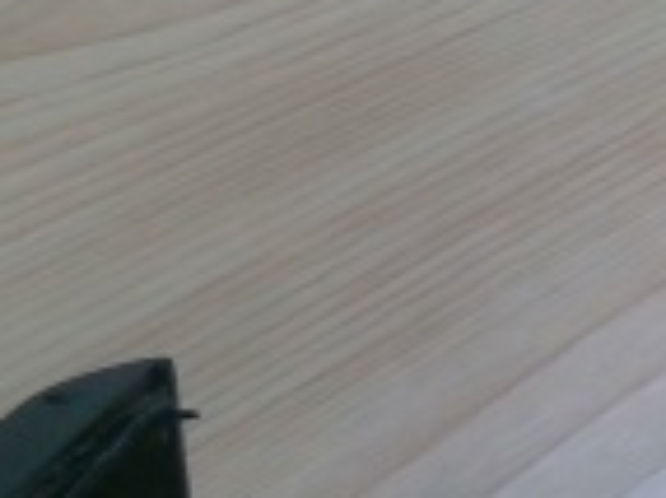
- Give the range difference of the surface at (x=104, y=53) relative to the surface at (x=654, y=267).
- It's 40 millimeters deeper.
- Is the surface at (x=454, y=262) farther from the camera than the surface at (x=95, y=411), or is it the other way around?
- The surface at (x=454, y=262) is deeper.
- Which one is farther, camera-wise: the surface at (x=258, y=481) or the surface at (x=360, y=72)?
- The surface at (x=360, y=72), it's more distant.
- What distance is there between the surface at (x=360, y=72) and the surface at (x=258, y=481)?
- roughly 69 millimeters
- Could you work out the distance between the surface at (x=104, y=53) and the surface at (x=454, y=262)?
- Roughly 72 millimeters.
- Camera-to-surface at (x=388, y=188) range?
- Looks like 154 millimeters.
